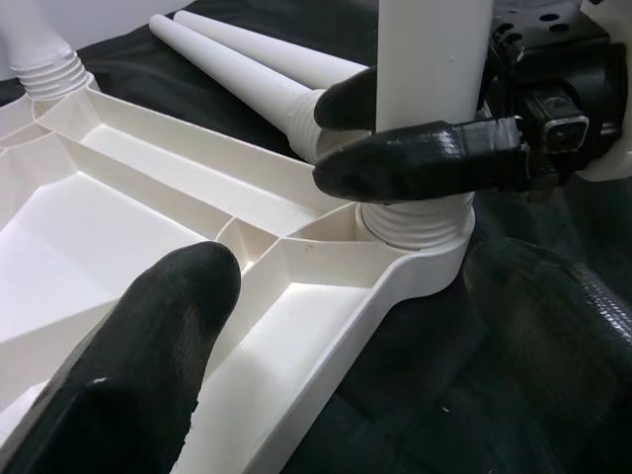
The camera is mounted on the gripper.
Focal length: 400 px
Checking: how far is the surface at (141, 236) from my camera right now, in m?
0.232 m.
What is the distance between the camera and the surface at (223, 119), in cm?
31.3 cm.
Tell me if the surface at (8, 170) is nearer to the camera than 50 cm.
Yes.
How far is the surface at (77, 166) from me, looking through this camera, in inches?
11.3 in.
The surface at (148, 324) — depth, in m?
0.064 m.
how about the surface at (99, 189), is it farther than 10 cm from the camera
Yes.
